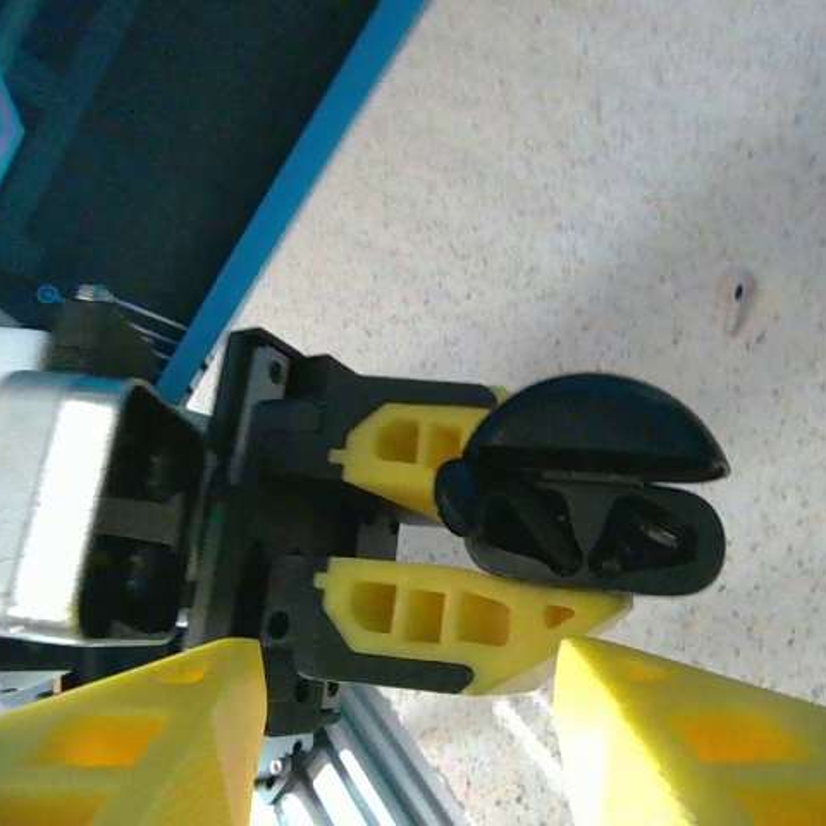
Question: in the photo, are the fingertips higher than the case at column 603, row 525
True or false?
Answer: false

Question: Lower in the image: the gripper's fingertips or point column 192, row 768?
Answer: point column 192, row 768

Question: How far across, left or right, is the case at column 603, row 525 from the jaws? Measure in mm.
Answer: 39 millimeters right

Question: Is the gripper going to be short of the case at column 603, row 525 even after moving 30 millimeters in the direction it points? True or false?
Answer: true

